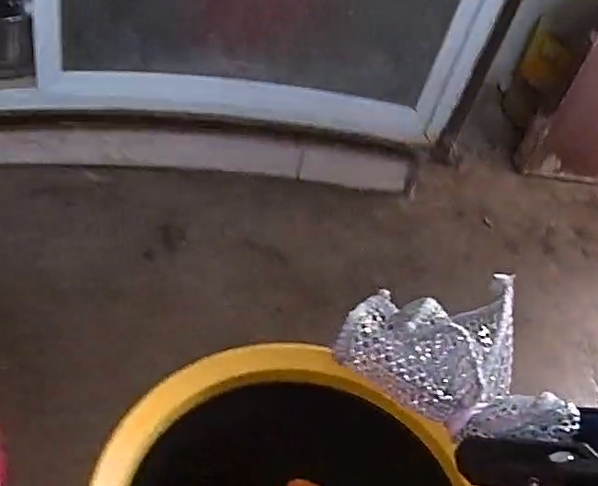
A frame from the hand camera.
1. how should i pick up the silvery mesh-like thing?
gently, by a loose fold
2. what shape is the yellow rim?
round, like a ring
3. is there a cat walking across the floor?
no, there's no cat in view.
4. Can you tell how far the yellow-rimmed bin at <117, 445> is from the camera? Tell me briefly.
Approximately 32 centimeters.
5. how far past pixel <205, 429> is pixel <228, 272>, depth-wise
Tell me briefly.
40 centimeters more distance.
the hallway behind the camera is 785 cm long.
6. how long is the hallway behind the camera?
785 cm
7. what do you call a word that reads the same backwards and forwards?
a palindrome
